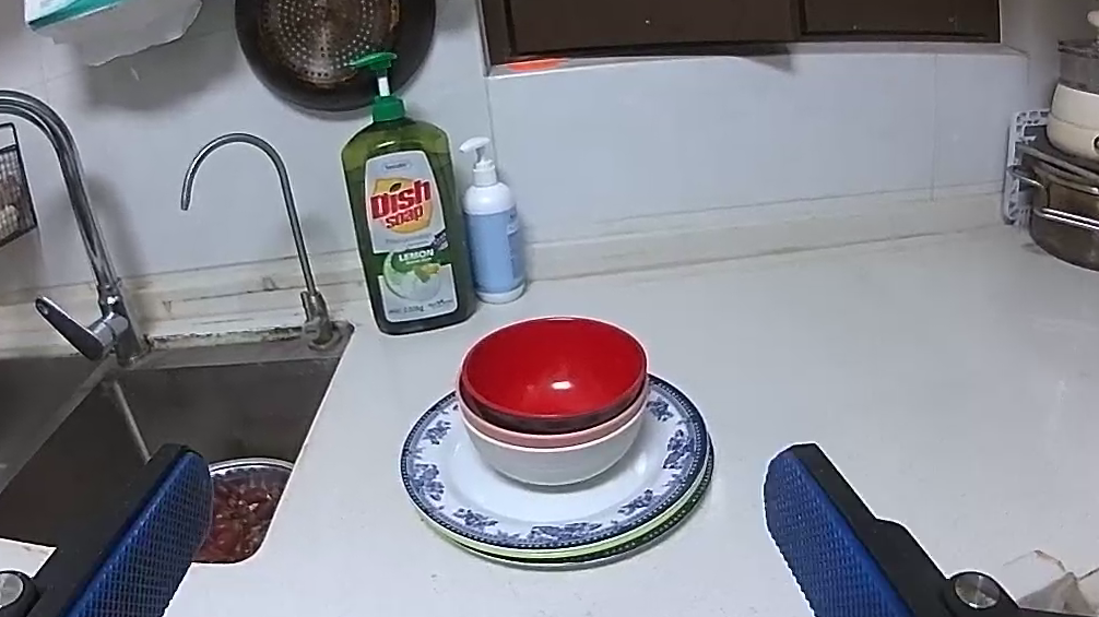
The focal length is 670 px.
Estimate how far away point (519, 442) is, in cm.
37.9
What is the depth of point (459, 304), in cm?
68.1
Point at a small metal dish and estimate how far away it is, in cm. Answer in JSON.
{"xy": [248, 510], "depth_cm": 62.7}
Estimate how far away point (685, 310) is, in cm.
64.8
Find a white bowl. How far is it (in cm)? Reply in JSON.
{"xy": [552, 461], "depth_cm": 38.0}
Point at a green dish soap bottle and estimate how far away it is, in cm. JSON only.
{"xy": [406, 226], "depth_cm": 63.9}
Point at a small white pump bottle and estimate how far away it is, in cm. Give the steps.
Pixel: (494, 226)
Edges: (481, 138), (503, 303)
Apparent size = sqrt((503 - 481)^2 + (303 - 138)^2) = 166 px
Physical size ≈ 17.6 cm
Depth = focal length * physical size / apparent size = 670 * 17.6 / 166 = 71.0 cm
